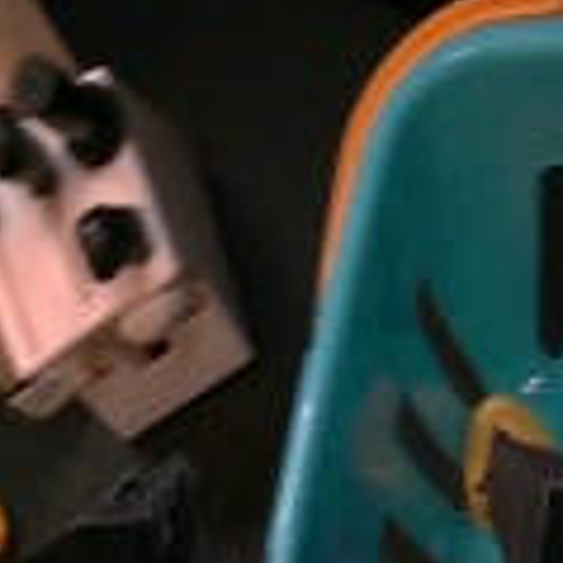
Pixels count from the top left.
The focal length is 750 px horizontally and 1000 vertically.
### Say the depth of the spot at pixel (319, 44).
About 42.7 cm

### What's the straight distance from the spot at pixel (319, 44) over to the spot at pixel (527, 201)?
About 19.1 cm

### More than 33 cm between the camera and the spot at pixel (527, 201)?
Nope

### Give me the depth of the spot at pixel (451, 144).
About 25.3 cm

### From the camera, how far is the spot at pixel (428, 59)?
About 24.5 cm

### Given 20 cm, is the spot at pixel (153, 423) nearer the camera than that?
Nope

